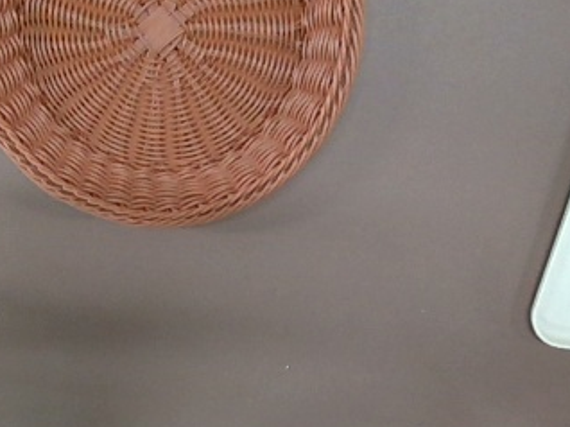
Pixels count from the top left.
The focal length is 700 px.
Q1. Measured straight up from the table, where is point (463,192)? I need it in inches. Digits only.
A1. 0.0

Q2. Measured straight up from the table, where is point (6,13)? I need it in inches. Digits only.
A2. 0.7

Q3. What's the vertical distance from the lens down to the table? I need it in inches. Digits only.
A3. 23.1

